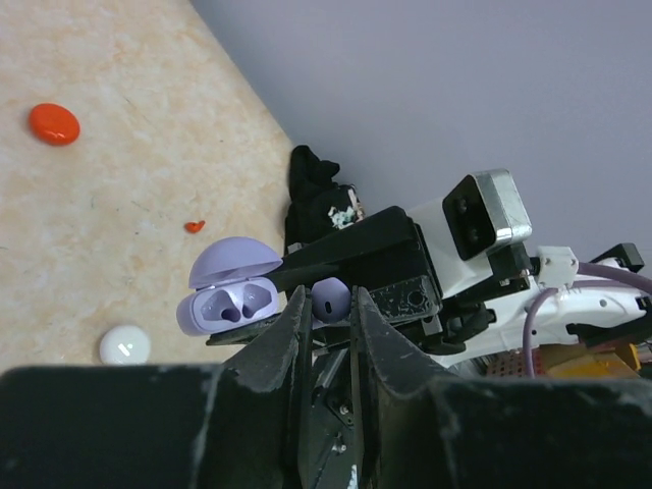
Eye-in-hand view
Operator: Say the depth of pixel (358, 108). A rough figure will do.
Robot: 77cm
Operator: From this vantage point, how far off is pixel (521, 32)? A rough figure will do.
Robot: 61cm
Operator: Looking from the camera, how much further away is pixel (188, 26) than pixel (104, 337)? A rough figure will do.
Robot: 30cm
